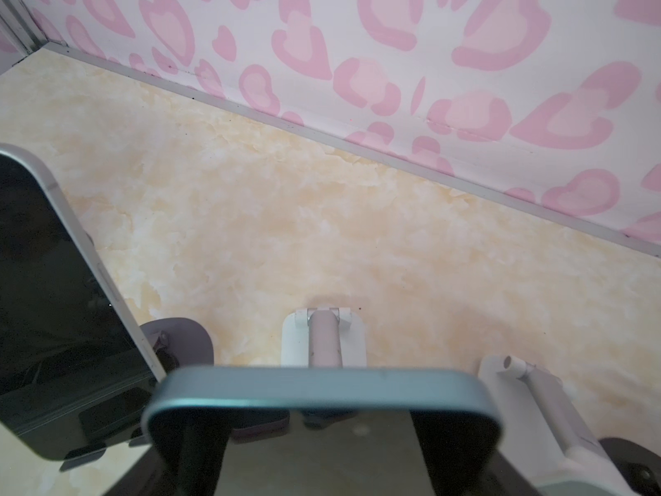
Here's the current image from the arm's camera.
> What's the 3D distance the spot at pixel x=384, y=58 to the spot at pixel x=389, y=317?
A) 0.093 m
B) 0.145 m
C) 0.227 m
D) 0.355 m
C)
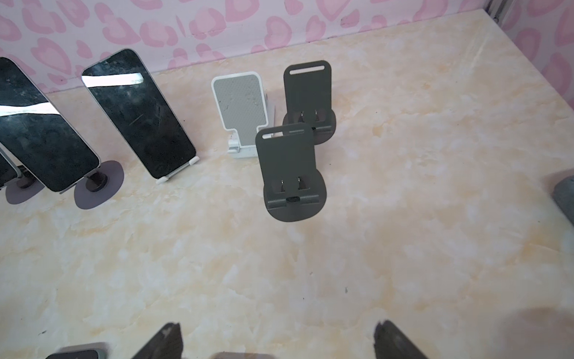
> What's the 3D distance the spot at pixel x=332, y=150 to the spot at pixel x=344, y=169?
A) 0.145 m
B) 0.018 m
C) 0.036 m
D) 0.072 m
C)
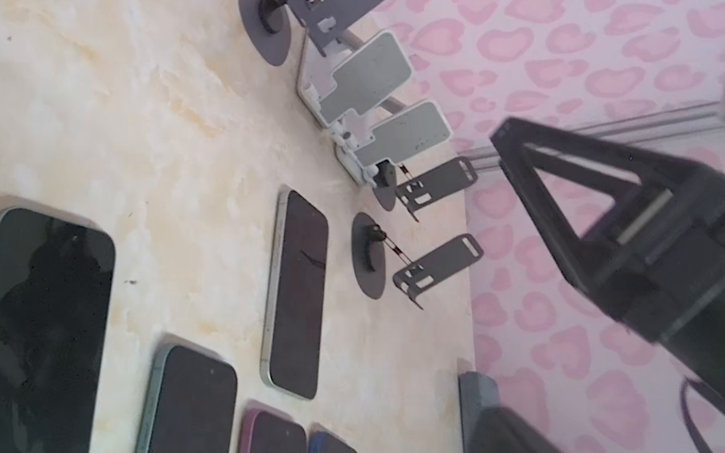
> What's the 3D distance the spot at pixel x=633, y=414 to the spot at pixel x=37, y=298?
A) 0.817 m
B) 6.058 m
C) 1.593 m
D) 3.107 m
A)
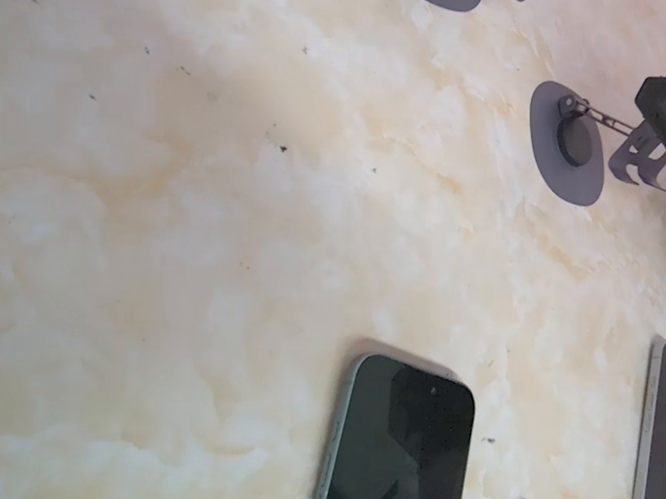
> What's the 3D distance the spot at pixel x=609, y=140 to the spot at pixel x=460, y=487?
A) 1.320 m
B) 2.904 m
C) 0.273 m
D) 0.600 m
C)
